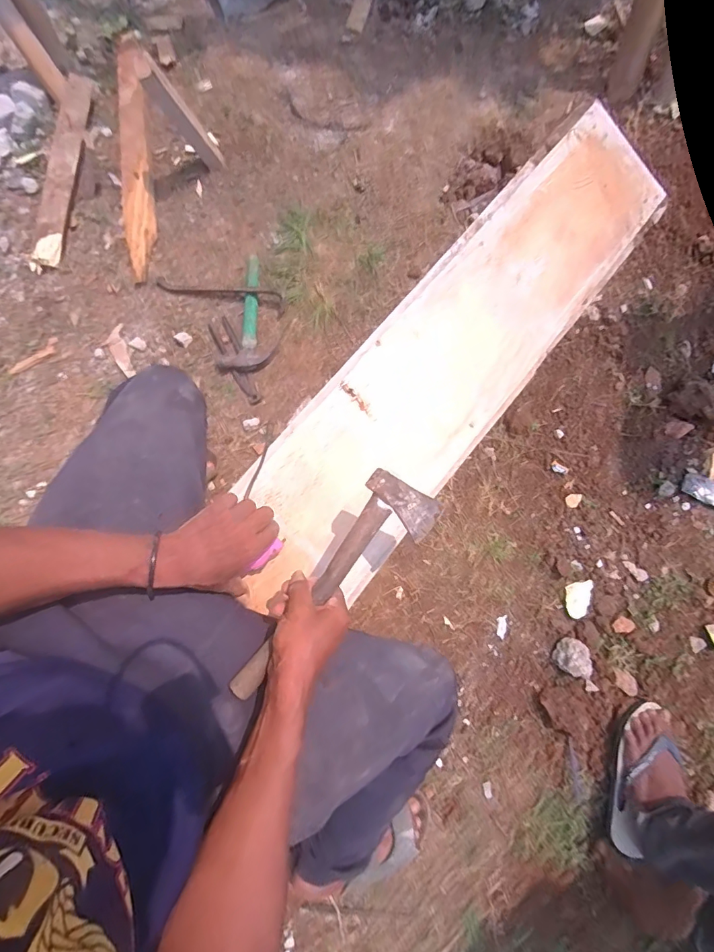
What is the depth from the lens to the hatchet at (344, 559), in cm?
50.9
